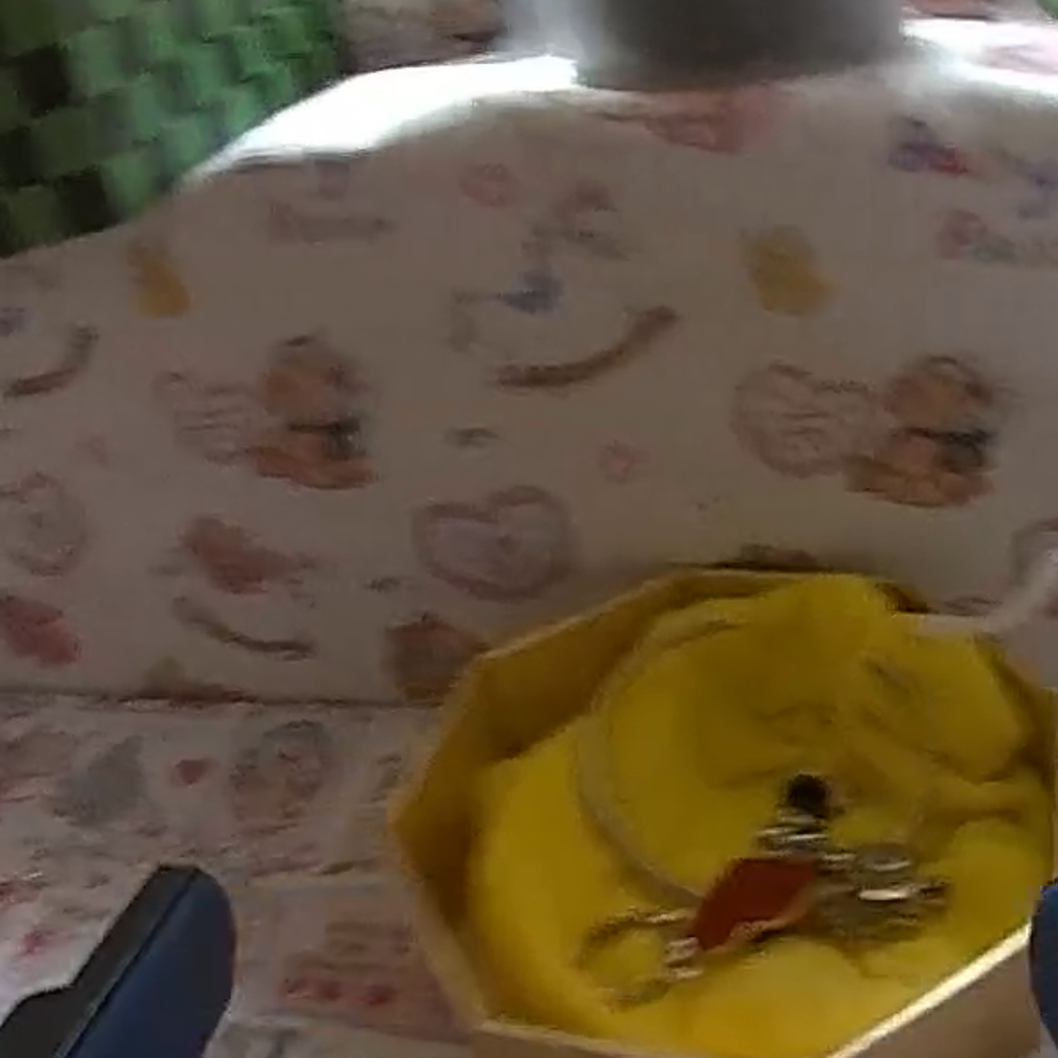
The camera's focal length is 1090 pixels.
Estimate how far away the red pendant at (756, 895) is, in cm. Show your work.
Actual span ≈ 2.4 cm
Edge pixels: (693, 918), (819, 874)
Apparent span = √((819 − 693)² + (918 − 874)²) = 133 px
Depth = focal length × actual span / apparent span = 1090 × 2.4 / 133 = 19.7 cm
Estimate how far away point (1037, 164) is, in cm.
17.1
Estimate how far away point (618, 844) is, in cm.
20.3
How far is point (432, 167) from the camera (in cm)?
19.3
